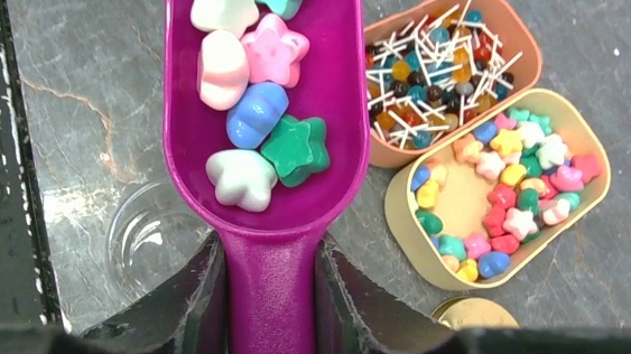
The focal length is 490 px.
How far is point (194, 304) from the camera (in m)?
0.088
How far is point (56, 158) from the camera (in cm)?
31.2
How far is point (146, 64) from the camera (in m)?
0.348
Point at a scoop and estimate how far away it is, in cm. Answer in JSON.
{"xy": [271, 238], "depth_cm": 12.1}
